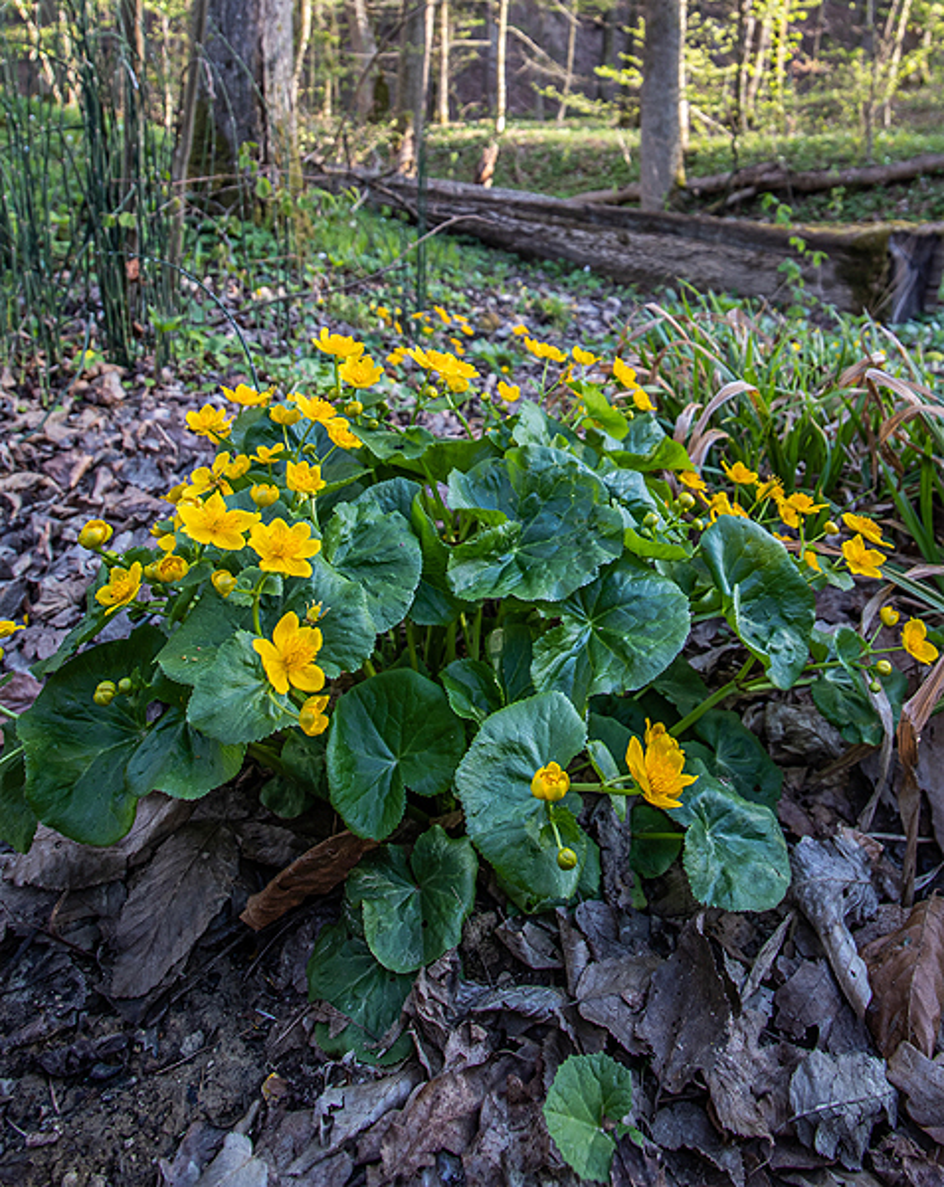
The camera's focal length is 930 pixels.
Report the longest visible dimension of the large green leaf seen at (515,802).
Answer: 9.6 cm
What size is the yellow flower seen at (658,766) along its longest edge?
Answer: 3.8 cm
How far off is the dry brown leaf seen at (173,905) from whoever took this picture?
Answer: 50.0 cm
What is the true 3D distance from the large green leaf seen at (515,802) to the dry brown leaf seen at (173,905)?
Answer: 20.7 cm
